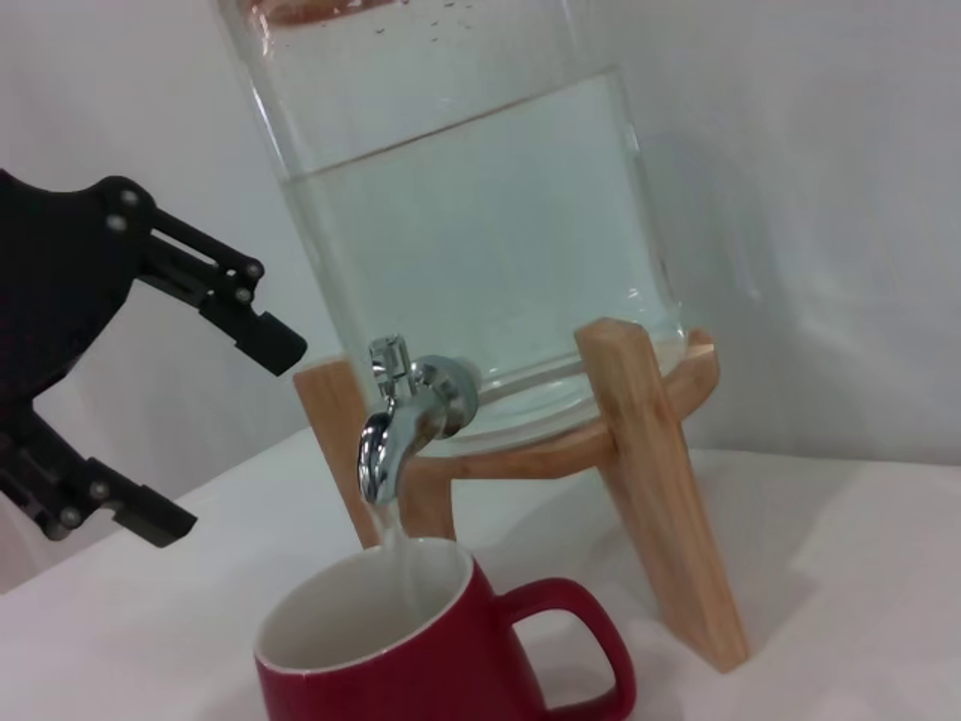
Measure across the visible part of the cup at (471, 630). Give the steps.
Physical size ≈ 12.5 cm
Edges: (260, 630), (616, 630)
Apparent size = 616 − 260 = 356 px
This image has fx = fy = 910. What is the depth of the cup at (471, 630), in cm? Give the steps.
Distance = focal length × physical size / apparent size = 910 × 12.5 / 356 = 32.0 cm
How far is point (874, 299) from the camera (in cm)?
44.3
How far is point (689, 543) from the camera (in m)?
0.341
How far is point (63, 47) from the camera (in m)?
0.892
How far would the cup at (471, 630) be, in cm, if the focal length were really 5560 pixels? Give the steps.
Distance = focal length × physical size / apparent size = 5560 × 12.5 / 356 = 195.2 cm
